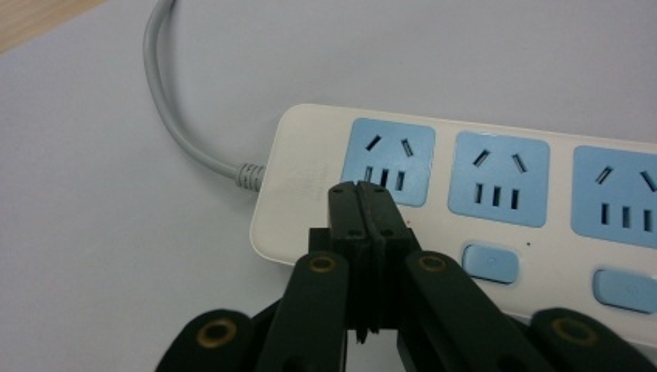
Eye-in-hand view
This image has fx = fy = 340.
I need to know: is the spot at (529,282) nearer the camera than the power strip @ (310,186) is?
yes
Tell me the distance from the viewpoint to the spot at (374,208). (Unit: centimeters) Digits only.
9.2
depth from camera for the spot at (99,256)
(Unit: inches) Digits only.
7.1
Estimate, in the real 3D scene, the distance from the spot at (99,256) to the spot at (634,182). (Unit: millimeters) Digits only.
243
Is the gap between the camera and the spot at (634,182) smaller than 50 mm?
no
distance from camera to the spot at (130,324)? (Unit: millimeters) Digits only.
166
